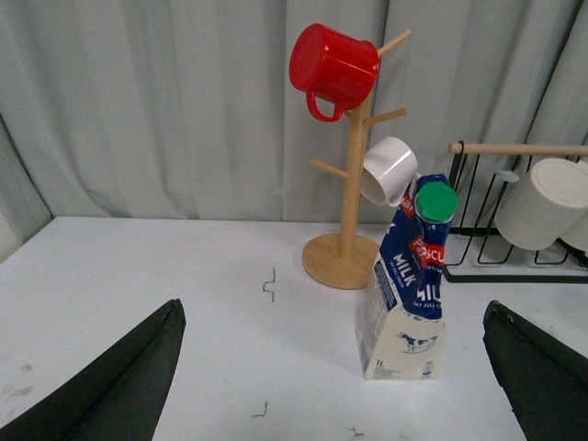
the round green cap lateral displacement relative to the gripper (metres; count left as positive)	-0.101
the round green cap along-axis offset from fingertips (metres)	0.178
